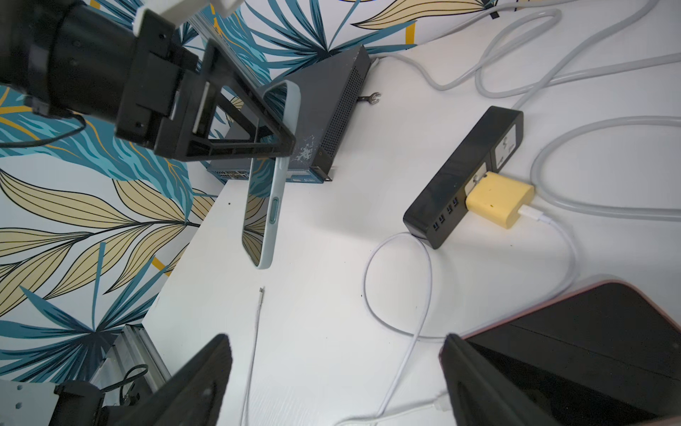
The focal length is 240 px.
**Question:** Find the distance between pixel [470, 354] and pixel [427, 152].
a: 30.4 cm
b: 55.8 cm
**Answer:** a

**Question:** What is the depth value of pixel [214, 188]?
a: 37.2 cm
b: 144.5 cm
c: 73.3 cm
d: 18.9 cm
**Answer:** c

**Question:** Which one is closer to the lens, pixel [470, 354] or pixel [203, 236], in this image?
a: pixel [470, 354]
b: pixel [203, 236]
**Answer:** a

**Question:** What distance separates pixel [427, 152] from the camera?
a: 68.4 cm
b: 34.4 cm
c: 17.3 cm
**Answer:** b

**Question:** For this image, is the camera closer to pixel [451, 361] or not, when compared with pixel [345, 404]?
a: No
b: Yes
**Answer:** b

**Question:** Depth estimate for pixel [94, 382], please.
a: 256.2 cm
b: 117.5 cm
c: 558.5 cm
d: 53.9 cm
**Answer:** d

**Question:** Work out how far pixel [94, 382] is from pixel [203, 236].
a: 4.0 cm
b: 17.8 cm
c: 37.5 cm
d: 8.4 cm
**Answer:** c

